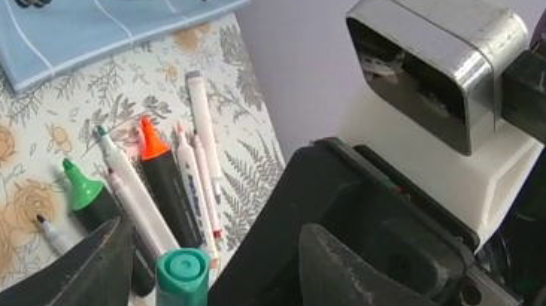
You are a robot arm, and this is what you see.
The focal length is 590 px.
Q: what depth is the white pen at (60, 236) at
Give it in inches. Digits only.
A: 12.8
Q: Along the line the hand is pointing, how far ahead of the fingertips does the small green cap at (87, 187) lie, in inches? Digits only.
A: 4.9
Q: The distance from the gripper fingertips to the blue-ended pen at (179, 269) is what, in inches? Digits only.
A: 0.8
